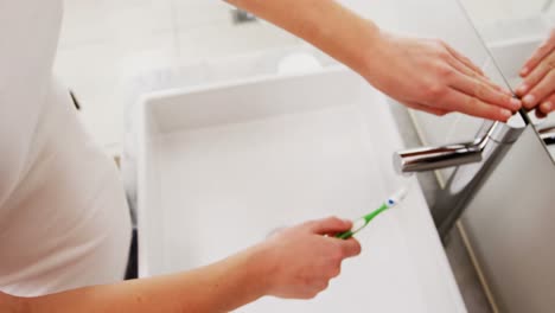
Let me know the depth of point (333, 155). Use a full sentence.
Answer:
By my estimate, point (333, 155) is 0.712m from the camera.
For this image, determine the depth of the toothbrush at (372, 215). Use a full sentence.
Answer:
The picture puts the toothbrush at (372, 215) at a depth of 0.581m.
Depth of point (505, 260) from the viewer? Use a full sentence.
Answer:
Point (505, 260) appears at a camera distance of 0.632m.
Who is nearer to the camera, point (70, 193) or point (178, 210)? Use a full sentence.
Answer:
Between point (70, 193) and point (178, 210), the one more in the foreground is point (70, 193).
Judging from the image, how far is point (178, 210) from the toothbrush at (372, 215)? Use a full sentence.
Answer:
The vector from point (178, 210) to the toothbrush at (372, 215) has a length of 0.245m.
